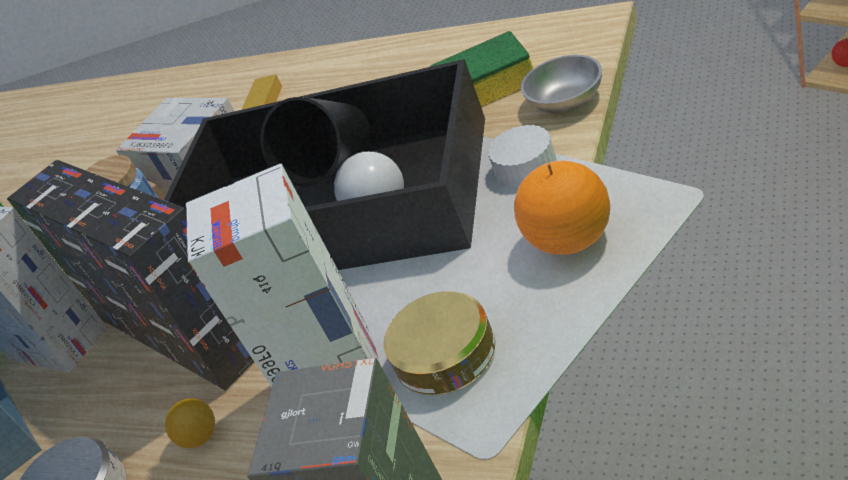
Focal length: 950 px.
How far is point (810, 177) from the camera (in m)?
2.026
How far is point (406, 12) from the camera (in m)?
3.220
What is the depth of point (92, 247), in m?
0.770
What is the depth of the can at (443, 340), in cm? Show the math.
Real span ≈ 8.2 cm
Edge pixels: (392, 366), (487, 319)
Span in the image = √((487 - 392)² + (366 - 319)²) = 106 px
Depth = focal length · real span / span in the image = 950 · 8.2 / 106 = 73.5 cm
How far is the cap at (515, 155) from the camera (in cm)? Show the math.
Real span ≈ 6.3 cm
Edge pixels: (494, 171), (548, 133)
Span in the image = √((548 - 494)² + (171 - 133)²) = 66 px
Depth = focal length · real span / span in the image = 950 · 6.3 / 66 = 90.7 cm
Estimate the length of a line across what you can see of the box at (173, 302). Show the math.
Real span ≈ 25.8 cm
Edge pixels: (61, 161), (235, 380)
Span in the image = √((235 - 61)² + (380 - 161)²) = 280 px
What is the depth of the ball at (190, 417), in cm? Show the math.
Real span ≈ 3.9 cm
Edge pixels: (190, 398), (190, 447)
Span in the image = 447 - 398 = 49 px
Depth = focal length · real span / span in the image = 950 · 3.9 / 49 = 75.6 cm
